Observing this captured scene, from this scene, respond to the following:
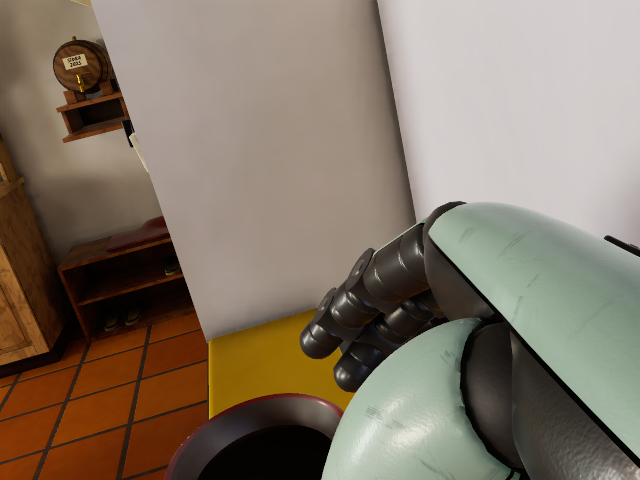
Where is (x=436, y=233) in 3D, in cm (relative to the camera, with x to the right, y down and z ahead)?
(2.5, -0.1, 12.6)

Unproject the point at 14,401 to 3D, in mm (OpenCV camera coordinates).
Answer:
(-1402, 741, 2662)

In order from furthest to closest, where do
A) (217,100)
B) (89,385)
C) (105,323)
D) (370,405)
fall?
(105,323), (89,385), (217,100), (370,405)

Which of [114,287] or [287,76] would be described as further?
[114,287]

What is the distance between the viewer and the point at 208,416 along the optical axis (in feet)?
1.578

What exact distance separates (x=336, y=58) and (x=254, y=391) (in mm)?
307

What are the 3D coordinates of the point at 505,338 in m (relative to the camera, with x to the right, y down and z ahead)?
(0.028, 0.015, 0.087)

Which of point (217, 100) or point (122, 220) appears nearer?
point (217, 100)

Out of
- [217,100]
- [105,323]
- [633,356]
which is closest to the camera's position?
[633,356]

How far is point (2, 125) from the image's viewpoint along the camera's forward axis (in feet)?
9.805

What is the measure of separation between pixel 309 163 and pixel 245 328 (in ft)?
0.604

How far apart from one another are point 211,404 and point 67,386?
250.2cm

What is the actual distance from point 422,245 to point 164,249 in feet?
10.866

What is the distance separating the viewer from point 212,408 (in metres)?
0.481

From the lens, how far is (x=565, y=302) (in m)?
0.079

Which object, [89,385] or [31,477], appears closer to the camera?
[31,477]

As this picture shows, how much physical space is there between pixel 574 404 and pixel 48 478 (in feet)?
7.885

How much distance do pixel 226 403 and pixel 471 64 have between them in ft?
1.059

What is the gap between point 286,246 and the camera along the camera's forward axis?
0.583 metres

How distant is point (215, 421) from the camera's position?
0.304 metres

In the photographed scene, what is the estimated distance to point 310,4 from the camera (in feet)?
1.695

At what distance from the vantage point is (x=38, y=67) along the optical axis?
2936mm

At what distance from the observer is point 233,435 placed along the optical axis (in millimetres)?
306
